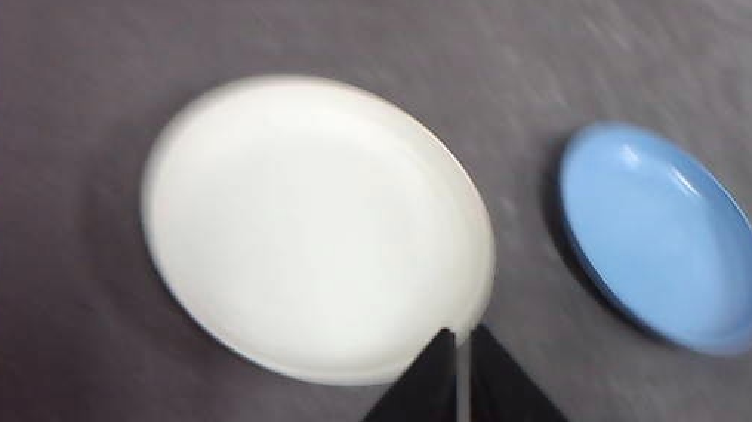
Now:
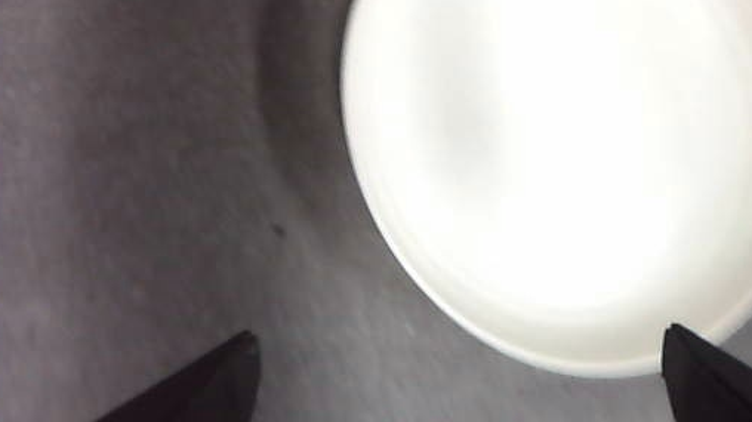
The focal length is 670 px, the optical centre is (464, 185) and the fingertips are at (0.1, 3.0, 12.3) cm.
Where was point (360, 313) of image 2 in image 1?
[149, 363]
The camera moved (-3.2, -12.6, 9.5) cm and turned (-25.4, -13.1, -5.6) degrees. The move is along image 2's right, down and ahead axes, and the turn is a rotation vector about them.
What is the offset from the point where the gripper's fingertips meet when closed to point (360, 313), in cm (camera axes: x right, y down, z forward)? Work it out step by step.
Same point in image 1: (149, 363)
Lens distortion: small
Without the rotation = (149, 363) rotated by (25.4, 13.1, 5.6) degrees = (324, 36)
Disparity in y = 36 - 313 = -277 px
Pixels from centre = 36 - 185 = -149 px
Depth = (focal length * move down - pixels from centre * move ahead) / disparity = (670 * (-12.6) - (-149) * 9.5) / (-277) = (-8442 - (-1415.5)) / (-277) = -7026.5 / (-277) = 25.4 cm
Right of the camera = (x - centre x) * depth / focal length = (360 - 464) * 25.4 / 670 = -3.9 cm
Down from the camera = (y - centre y) * depth / focal length = (313 - 185) * 25.4 / 670 = 4.9 cm
Offset = (right, down, depth) - fingertips = (-3.9, 4.9, 25.4) - (0.1, 3.0, 12.3) = (-4.0, 1.9, 13.1) cm
If I closed now, would that point be between the fingertips? no
